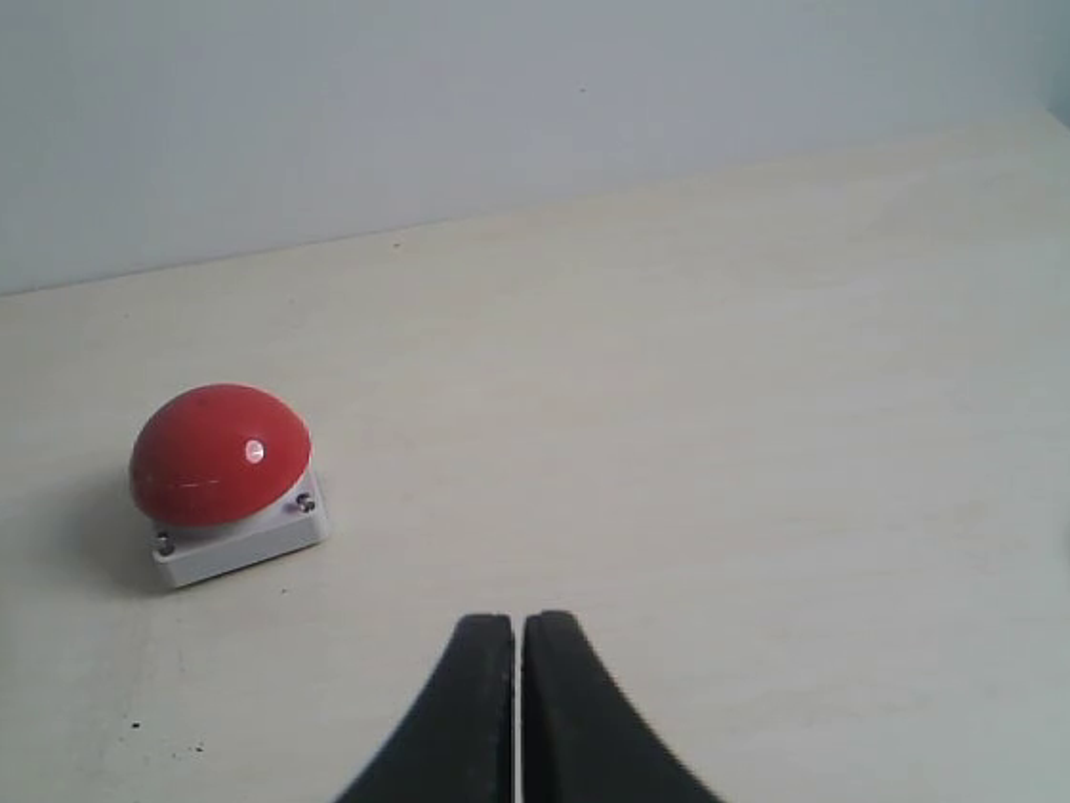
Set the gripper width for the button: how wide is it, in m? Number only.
0.087
